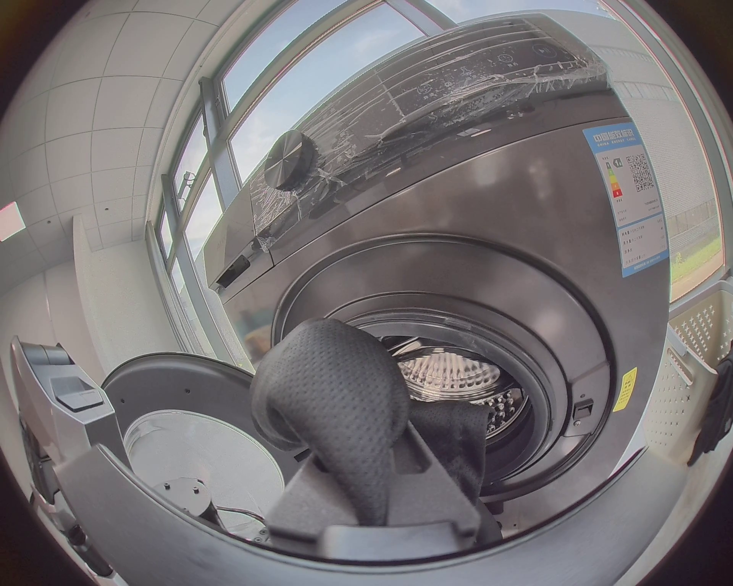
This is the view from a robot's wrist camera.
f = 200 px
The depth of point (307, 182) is 16 centimetres.
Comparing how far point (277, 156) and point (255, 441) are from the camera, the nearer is point (277, 156).
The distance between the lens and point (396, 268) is 17 centimetres.
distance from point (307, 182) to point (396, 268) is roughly 11 centimetres
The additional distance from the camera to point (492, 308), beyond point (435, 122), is 4 centimetres.
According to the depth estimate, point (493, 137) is 10 centimetres from the camera.
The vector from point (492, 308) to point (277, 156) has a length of 24 centimetres.
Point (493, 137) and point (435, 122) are 4 centimetres apart.
